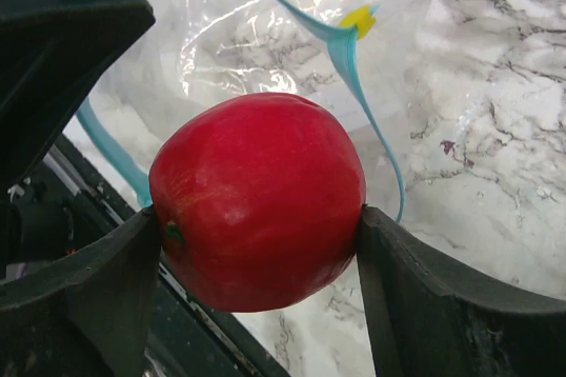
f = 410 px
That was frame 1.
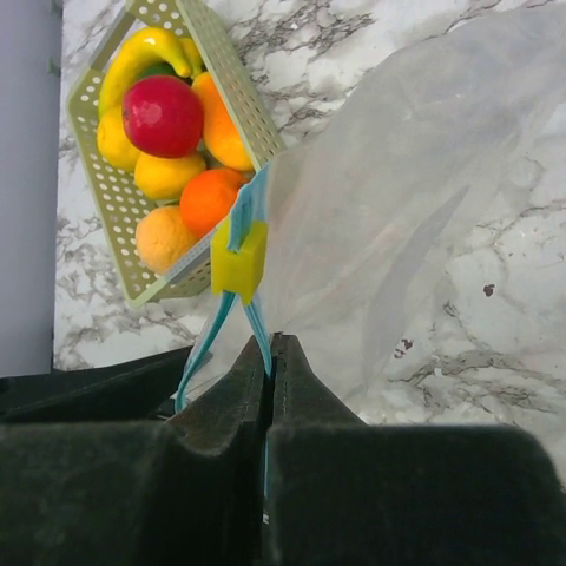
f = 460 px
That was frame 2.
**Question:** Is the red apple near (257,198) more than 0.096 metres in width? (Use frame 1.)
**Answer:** No.

